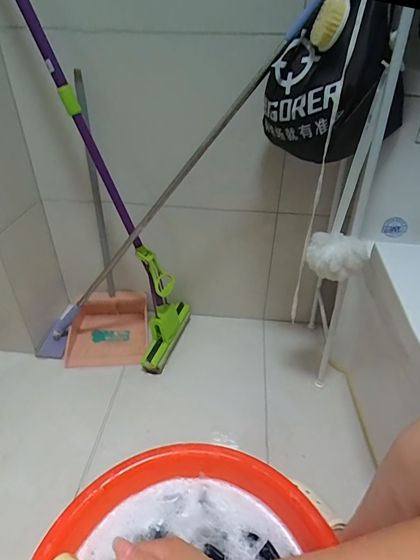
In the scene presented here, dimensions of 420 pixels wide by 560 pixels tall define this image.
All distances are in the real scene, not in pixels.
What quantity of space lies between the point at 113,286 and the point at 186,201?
16.39 inches

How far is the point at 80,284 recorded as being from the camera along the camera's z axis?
131.6 centimetres

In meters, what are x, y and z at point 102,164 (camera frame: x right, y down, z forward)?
(-0.267, -0.289, 0.913)

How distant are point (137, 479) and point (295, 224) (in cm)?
77.8

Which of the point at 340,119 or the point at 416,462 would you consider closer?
the point at 416,462

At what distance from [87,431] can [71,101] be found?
0.800 metres

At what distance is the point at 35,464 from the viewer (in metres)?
0.854

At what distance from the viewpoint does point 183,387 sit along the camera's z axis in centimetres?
101.6

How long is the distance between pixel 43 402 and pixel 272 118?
91.1cm

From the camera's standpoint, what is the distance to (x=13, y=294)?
1.059 metres

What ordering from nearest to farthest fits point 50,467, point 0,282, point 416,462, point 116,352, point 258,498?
point 416,462 → point 258,498 → point 50,467 → point 0,282 → point 116,352

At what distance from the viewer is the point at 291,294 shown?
1324 millimetres

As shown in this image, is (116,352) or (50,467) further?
(116,352)

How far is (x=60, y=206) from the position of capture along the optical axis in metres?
1.169

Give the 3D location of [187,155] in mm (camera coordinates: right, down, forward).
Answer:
(-70, -398, 1169)

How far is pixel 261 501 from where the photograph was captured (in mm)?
651

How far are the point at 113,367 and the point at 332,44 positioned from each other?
94.4cm

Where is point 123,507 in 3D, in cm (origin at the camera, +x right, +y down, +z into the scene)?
(-15.3, 40.1, 64.2)

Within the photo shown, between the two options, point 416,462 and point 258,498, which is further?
point 258,498

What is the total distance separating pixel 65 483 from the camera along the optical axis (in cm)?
81.8

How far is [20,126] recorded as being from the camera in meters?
1.018

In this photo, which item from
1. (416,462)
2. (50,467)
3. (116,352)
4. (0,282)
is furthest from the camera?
(116,352)

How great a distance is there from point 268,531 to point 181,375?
0.488 m
